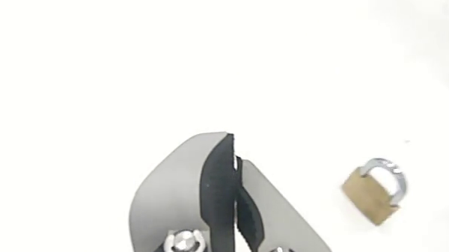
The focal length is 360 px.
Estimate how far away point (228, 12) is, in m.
0.404
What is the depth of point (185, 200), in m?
0.098
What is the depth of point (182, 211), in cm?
9.7
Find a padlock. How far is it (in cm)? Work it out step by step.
Position in the image: (364, 188)
Edges: (360, 166), (397, 209)
Span in pixels = sqrt((397 - 360)**2 + (209 - 166)**2) = 57 px
Actual span ~ 4.2 cm
Distance from the camera = focal length * actual span / span in pixels = 360 * 4.2 / 57 = 26.5 cm
